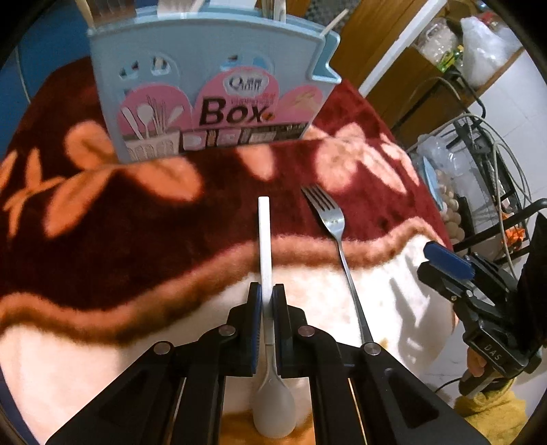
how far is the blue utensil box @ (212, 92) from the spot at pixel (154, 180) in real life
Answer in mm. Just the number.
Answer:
73
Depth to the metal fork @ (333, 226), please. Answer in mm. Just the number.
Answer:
156
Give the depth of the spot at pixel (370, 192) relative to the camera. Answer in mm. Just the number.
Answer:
198
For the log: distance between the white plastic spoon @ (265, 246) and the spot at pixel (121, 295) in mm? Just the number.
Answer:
97
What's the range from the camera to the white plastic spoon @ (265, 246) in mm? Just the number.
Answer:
132
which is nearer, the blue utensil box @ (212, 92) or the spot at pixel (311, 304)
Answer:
blue utensil box @ (212, 92)
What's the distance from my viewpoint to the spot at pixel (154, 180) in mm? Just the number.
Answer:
133
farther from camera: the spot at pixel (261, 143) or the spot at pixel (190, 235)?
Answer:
spot at pixel (261, 143)
